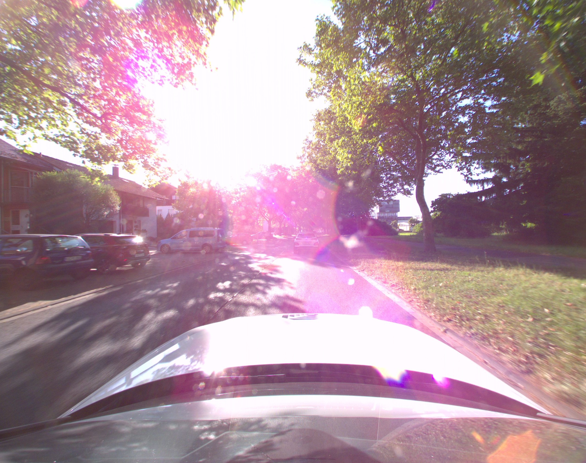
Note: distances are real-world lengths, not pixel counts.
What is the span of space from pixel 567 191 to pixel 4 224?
41926 mm

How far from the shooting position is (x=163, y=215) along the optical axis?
127ft

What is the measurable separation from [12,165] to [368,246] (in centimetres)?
2670

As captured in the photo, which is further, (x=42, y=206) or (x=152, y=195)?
(x=152, y=195)

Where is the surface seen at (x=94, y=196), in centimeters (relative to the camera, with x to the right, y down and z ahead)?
(-1445, -240, 1564)

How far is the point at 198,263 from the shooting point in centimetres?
1094

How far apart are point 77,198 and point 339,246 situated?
1963 cm

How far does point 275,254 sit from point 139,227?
20451mm

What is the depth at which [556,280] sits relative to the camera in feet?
17.2

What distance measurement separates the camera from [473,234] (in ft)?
98.6

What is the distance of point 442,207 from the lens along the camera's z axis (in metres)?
35.4

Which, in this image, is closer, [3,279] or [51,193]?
[3,279]

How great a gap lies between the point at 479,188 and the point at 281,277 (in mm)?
27602

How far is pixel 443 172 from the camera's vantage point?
1441 centimetres

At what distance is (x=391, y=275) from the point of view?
22.0 feet

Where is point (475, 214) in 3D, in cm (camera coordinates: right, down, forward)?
(1756, -156, 2159)

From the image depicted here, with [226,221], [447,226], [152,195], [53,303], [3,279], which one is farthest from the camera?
[226,221]

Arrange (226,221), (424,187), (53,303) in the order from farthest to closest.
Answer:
(226,221), (424,187), (53,303)

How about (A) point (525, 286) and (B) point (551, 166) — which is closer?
(A) point (525, 286)

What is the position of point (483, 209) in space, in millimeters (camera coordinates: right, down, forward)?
(17025, -1831, 20056)

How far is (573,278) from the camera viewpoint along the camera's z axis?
5305mm

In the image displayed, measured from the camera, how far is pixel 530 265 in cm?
711

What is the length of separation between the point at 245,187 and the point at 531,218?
3900 cm
